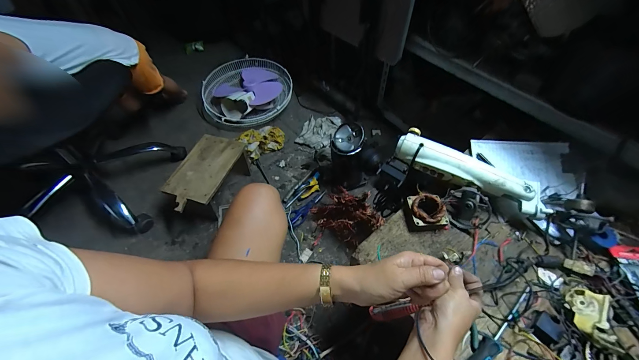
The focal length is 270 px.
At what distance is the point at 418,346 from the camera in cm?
33.0

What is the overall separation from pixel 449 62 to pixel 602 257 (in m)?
0.655

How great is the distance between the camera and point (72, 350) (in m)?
0.177

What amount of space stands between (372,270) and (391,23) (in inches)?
35.64

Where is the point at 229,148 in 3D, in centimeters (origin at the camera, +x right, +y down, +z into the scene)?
(-32.5, -11.5, 96.7)

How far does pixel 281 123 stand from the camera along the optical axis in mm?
1318

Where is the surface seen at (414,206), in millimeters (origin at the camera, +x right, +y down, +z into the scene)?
(209, 59, 594)

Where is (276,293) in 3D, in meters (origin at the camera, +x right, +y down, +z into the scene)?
(-0.055, 0.144, 0.342)

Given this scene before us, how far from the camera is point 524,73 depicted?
0.744 meters

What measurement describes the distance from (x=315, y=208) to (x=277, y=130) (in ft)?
1.431

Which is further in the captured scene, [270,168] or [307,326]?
[270,168]

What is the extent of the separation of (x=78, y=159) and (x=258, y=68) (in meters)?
0.904

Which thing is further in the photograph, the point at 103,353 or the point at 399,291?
the point at 399,291

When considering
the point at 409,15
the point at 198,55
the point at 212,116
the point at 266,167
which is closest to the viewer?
the point at 409,15

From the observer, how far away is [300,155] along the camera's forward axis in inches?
46.94

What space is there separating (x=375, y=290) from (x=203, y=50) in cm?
177.0

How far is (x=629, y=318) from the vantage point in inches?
18.36

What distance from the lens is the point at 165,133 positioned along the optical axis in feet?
4.113

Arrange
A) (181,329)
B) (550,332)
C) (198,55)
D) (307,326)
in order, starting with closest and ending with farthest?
(181,329)
(550,332)
(307,326)
(198,55)

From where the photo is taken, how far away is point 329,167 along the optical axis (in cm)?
106.8

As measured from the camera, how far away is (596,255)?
0.553 meters

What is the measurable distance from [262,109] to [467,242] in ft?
3.408

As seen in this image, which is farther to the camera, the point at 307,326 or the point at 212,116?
the point at 212,116
